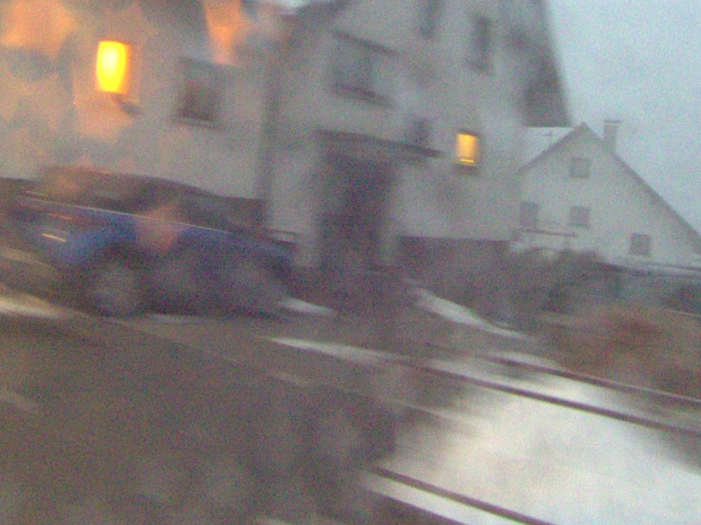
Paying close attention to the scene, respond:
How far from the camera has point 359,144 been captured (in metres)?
13.2

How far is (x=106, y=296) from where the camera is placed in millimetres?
8139

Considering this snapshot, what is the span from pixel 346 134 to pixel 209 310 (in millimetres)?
4303

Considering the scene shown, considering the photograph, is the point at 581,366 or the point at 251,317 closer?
the point at 581,366

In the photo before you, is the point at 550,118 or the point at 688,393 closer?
the point at 688,393

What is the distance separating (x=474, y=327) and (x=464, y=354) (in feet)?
12.9

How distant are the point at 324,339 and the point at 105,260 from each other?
8.95ft

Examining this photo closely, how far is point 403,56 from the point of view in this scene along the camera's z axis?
1510 centimetres

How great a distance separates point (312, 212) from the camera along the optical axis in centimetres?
1346

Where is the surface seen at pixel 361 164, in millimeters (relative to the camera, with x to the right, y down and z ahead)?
(205, -1828, 14531)

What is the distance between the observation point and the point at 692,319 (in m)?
5.69

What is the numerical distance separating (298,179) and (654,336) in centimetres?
858

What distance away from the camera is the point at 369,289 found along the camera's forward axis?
540 inches

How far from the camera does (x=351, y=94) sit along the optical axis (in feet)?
45.2

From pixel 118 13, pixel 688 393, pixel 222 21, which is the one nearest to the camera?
pixel 688 393

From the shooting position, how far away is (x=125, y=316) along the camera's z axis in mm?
8422

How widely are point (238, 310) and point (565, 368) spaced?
18.7 ft

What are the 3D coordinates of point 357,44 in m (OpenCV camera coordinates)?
(0.13, -3.96, 13.98)

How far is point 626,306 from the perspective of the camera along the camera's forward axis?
19.6ft

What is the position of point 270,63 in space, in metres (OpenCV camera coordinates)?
(-1.45, -3.48, 13.40)

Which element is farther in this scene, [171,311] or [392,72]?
[392,72]

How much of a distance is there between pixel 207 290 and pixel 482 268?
1184 centimetres

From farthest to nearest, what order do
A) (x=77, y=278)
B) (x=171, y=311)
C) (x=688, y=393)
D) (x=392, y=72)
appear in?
(x=392, y=72) → (x=171, y=311) → (x=77, y=278) → (x=688, y=393)
